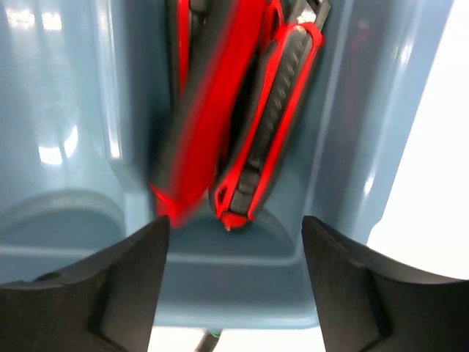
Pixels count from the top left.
| the red-and-black utility knife at (239, 191) fingertip range | 2.0 inches |
